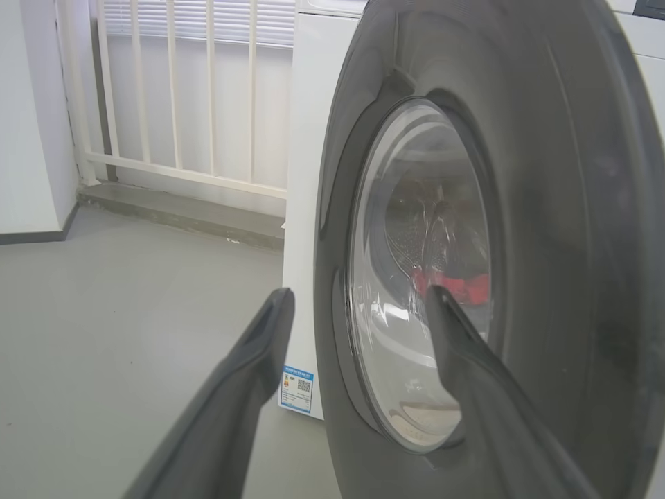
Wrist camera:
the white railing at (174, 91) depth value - 1.46 meters.
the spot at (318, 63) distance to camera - 0.46 meters.
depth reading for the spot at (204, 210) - 1.60 meters.
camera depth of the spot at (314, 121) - 0.48 meters.
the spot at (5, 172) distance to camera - 1.31 meters.
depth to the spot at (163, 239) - 1.54 meters.
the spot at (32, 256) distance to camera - 1.32 meters.
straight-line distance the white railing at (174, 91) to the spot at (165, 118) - 0.13 meters.
